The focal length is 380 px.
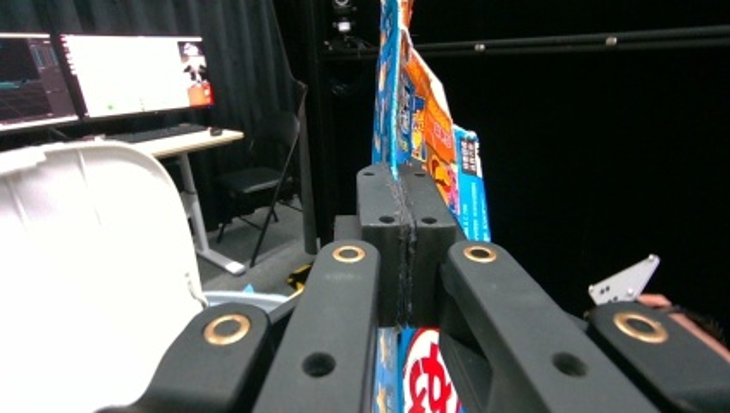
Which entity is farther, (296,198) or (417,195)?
(296,198)

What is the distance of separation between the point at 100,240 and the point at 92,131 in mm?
1914

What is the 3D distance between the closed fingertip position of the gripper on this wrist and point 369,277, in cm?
4.1

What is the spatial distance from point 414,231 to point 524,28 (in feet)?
3.871

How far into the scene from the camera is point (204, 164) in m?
2.231

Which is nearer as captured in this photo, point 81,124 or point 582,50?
point 582,50

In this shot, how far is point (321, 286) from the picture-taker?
69 mm

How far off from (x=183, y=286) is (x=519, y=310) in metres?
0.236

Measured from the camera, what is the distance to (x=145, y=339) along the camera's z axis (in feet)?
0.722

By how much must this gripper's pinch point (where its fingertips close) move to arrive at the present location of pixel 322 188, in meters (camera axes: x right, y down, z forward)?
(-0.193, -0.077, 1.558)

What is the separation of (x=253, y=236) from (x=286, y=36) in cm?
123.1

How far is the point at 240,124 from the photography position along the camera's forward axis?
2.350 m

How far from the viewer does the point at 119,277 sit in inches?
8.20

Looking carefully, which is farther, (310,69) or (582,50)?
(310,69)

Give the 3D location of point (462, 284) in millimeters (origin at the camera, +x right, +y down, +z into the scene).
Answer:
(19, 15, 72)

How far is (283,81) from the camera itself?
8.414 ft

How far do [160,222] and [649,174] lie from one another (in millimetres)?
1073

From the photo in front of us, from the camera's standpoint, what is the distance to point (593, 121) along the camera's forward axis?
97.9 centimetres

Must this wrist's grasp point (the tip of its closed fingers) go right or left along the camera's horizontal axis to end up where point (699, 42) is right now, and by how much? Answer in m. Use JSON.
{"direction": "right", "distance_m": 0.719}

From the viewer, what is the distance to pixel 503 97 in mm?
1122

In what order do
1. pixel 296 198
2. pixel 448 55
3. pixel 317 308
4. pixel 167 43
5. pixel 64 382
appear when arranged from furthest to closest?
pixel 296 198 → pixel 167 43 → pixel 448 55 → pixel 64 382 → pixel 317 308

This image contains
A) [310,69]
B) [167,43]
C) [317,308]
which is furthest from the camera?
[167,43]

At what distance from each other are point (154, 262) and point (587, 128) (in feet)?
3.539

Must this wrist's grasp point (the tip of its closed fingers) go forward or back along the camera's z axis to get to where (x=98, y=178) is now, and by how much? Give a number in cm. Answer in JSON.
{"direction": "forward", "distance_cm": 8.8}

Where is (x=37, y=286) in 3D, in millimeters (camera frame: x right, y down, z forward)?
(-152, 37, 172)

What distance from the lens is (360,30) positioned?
4.720 ft

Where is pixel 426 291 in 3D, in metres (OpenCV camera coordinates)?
(0.015, 0.021, 0.092)
